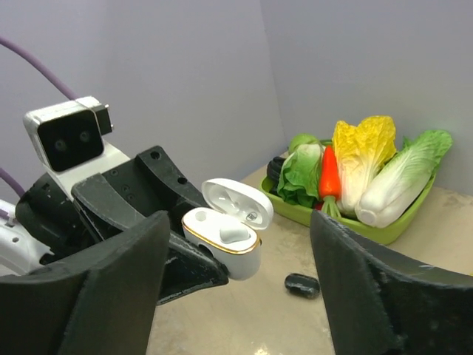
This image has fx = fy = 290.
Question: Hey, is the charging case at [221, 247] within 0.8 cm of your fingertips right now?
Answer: no

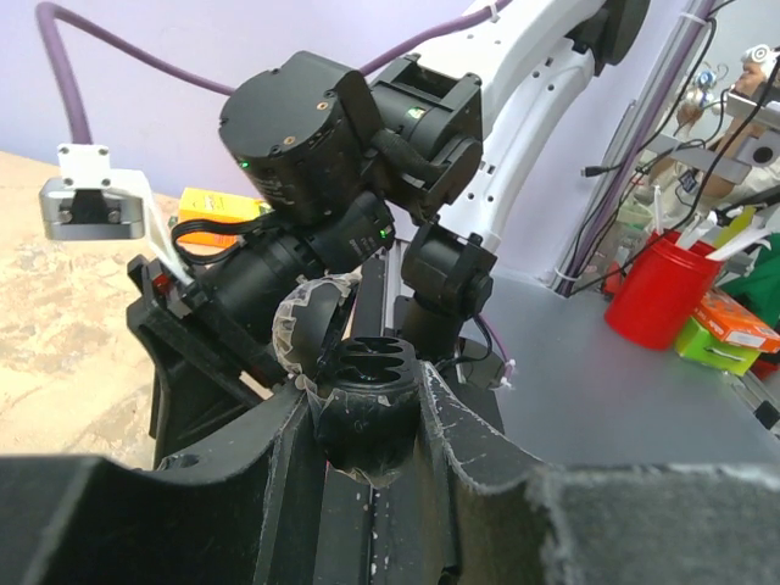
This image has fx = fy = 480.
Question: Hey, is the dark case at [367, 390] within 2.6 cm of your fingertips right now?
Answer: no

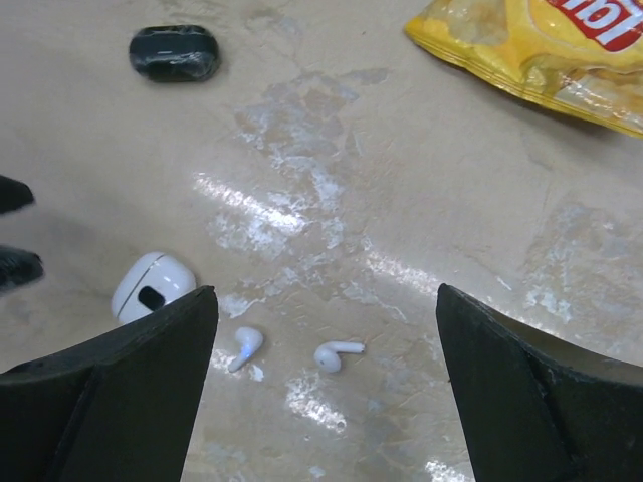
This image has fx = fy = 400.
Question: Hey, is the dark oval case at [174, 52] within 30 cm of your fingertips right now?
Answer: yes

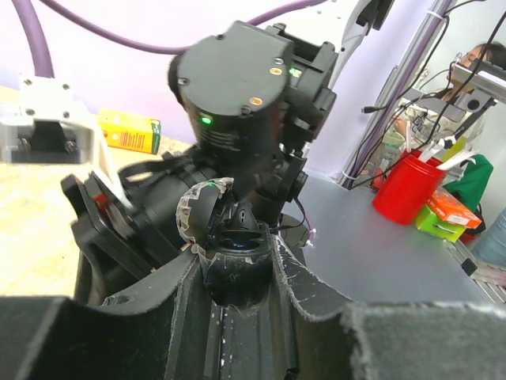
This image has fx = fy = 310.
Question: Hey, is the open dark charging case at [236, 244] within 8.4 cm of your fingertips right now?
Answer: yes

